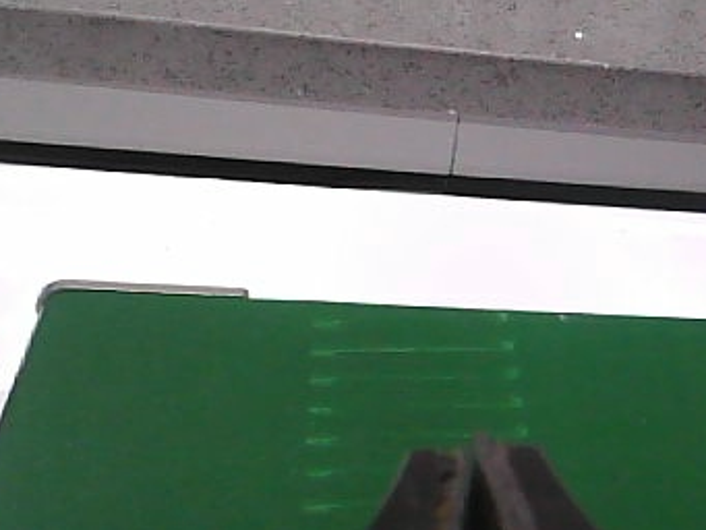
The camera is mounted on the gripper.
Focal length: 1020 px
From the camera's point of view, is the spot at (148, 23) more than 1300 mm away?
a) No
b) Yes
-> a
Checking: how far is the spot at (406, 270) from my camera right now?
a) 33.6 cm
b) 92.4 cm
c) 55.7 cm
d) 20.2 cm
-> c
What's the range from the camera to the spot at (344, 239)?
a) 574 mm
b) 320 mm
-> a
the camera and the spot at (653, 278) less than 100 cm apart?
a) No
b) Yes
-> b
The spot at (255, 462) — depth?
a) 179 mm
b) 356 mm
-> b
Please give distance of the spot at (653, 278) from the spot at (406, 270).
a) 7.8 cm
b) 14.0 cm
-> b
